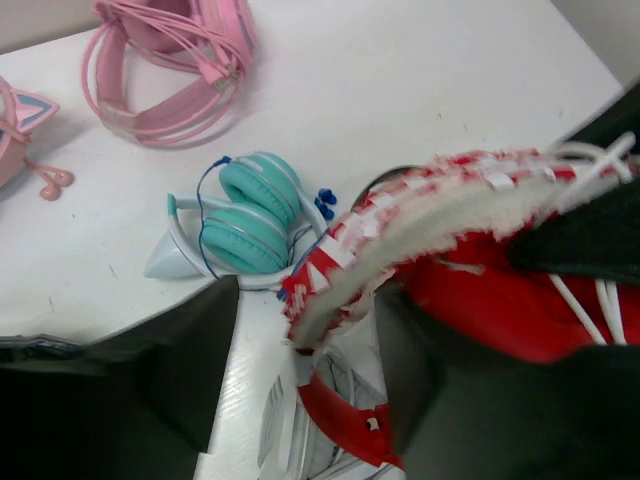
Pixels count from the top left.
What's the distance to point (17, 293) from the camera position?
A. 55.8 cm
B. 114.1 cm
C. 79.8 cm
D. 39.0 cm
D

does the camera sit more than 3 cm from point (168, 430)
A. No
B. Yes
B

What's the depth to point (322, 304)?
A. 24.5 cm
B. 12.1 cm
B

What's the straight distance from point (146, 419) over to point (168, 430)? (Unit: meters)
0.013 m.

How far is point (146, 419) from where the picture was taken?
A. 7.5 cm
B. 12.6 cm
A

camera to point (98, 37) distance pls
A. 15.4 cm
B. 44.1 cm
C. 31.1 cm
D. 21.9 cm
B

